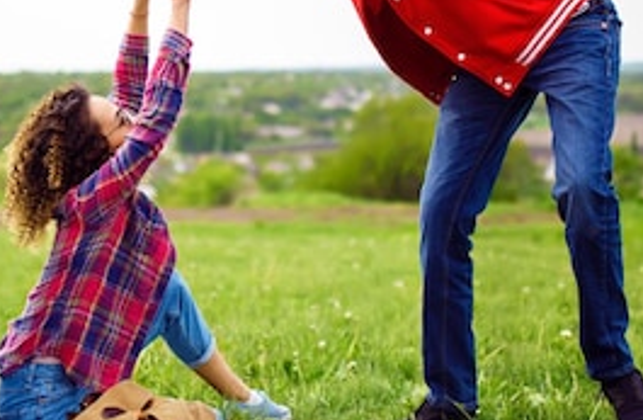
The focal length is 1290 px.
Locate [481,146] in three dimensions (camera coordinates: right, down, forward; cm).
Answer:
(57, -23, 469)

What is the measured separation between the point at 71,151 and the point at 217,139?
1187 inches

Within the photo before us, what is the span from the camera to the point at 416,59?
4.85 metres

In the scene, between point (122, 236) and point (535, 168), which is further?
point (535, 168)

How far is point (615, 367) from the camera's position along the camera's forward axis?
14.9 ft

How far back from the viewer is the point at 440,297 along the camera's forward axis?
4.73 meters

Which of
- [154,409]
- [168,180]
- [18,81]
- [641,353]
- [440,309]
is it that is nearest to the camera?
[154,409]

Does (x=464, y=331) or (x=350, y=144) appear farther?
(x=350, y=144)

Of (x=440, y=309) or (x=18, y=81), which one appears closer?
(x=440, y=309)

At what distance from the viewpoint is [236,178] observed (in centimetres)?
3102

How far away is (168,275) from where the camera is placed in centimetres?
452

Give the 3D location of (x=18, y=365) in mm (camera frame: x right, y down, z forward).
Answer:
(-1019, 524, 4280)

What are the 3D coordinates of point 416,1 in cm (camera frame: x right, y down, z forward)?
(33, -73, 452)

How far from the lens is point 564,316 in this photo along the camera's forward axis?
783cm

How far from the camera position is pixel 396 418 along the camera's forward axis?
191 inches

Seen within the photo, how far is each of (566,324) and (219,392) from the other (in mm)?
3032

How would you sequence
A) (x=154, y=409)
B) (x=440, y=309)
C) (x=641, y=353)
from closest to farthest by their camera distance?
1. (x=154, y=409)
2. (x=440, y=309)
3. (x=641, y=353)

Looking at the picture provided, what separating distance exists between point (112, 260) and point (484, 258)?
902cm

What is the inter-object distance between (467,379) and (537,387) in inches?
30.4

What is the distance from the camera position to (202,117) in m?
35.5

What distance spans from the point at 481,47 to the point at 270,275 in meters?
5.94

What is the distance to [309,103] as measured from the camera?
40.9 metres

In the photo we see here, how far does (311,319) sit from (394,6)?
2.99 meters
